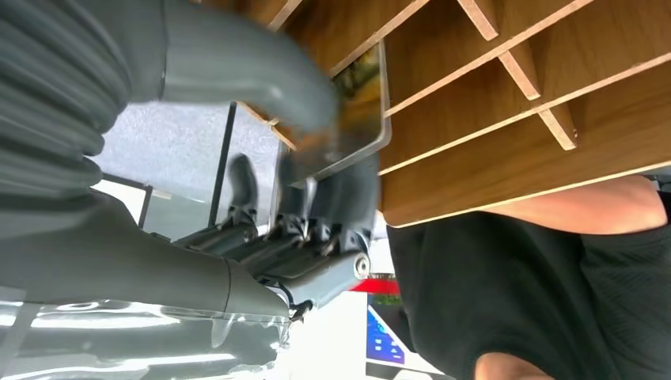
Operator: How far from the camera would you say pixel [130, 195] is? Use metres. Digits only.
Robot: 2.587
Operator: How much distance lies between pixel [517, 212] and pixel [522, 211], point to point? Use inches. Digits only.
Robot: 0.2
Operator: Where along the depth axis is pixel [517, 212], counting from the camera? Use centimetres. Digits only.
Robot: 41.3
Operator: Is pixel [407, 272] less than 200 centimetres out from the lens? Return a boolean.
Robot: True
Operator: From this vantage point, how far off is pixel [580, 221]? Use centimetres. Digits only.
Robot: 39.6
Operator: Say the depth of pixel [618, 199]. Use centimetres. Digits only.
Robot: 38.2
